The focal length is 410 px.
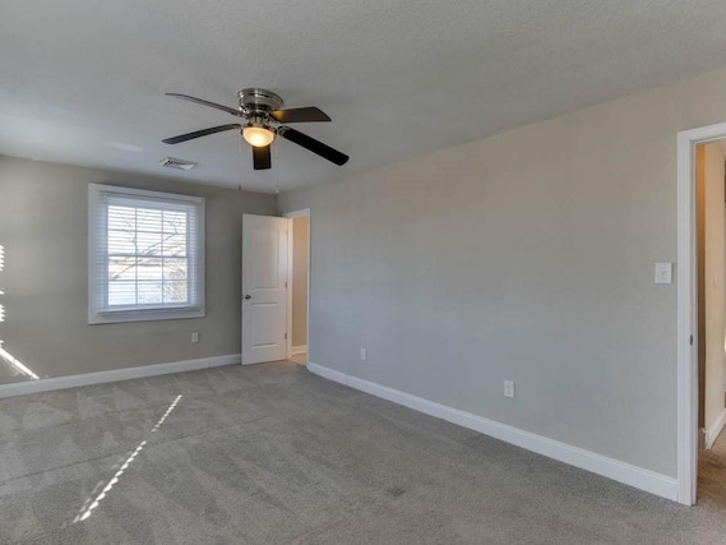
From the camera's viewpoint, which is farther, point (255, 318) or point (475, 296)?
point (255, 318)

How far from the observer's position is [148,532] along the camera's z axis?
6.64ft

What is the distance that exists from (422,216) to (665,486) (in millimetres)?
2598

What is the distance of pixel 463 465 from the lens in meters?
2.75

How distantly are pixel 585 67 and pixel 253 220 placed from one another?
4.35 metres

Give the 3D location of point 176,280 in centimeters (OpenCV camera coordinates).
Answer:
(-235, 10, 516)

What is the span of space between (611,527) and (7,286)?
5.37 metres

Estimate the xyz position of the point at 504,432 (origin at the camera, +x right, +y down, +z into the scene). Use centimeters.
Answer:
(109, 123, 316)

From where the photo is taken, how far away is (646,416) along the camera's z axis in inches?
97.1

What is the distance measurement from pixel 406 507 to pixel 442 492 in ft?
0.90

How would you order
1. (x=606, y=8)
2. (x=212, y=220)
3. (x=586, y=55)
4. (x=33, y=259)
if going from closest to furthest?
(x=606, y=8) < (x=586, y=55) < (x=33, y=259) < (x=212, y=220)

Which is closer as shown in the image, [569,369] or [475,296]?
[569,369]

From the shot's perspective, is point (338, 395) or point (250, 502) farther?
point (338, 395)

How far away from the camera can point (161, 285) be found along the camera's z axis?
5039 mm

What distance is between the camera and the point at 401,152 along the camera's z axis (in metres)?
3.78

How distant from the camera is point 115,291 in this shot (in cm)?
472

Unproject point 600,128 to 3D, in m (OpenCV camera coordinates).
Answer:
(1.54, -0.94, 2.67)

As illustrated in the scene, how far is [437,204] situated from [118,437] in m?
3.24

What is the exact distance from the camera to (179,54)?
2062mm

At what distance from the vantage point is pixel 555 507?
7.43 feet

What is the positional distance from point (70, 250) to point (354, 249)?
10.1 feet

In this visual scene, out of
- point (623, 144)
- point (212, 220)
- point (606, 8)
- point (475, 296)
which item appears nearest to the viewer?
point (606, 8)

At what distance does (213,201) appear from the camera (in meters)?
5.47
